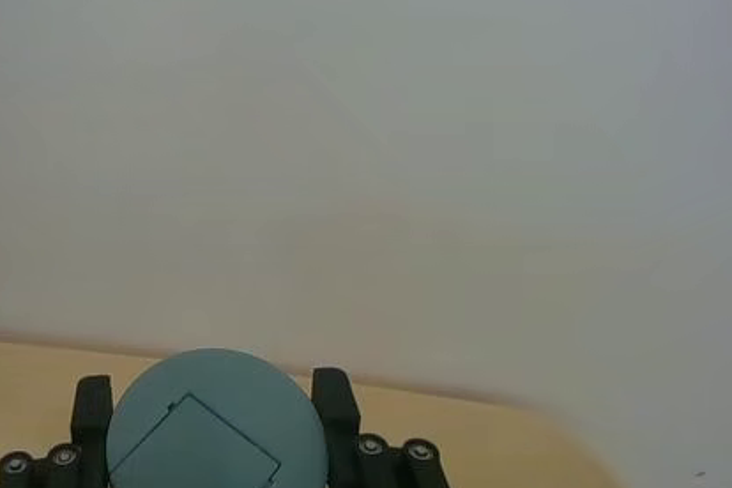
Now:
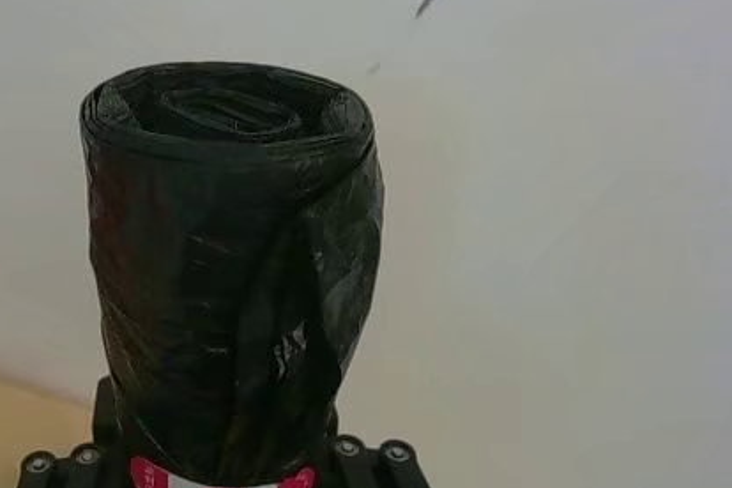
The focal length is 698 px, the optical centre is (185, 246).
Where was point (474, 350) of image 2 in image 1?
[529, 239]
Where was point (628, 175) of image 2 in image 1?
[672, 8]
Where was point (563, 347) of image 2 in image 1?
[631, 216]
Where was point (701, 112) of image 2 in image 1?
out of view
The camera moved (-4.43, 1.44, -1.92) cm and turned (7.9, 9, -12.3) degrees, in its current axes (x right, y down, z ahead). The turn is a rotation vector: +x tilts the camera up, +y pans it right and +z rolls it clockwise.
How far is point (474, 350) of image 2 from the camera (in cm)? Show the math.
In image 1: (529, 239)
Lens distortion: small
Corrected for the turn = (529, 239) rotated by (-7.9, -9, 12.3) degrees = (390, 392)
Shift in x = 390 - 474 = -84 px
Pixels from centre = 390 - 185 = 205 px
Depth = (focal length · move right - pixels from centre · move ahead) / shift = (698 · (-4.43) - 205 · (-1.92)) / (-84) = (-3092.14 - (-393.6)) / (-84) = -2698.54 / (-84) = 32.1 cm
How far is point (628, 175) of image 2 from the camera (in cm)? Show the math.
In image 1: (672, 8)
Lens distortion: too large to triangulate
Depth ≈ 26.8 cm
